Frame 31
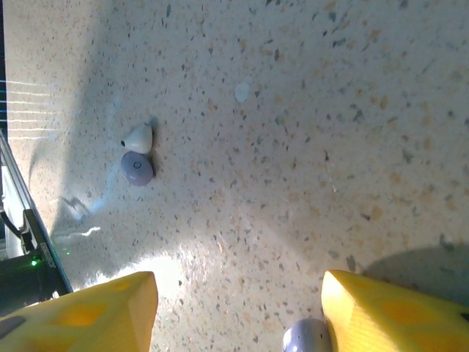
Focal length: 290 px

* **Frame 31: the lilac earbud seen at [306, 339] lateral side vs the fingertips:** Right
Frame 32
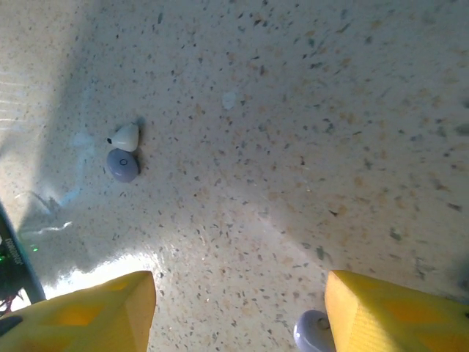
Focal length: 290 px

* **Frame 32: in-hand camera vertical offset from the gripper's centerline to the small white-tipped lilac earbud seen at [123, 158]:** Up by 1.1 centimetres
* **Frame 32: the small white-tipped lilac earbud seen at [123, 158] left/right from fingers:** Left by 6.5 centimetres
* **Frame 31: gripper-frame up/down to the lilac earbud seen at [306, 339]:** Down by 1.2 centimetres
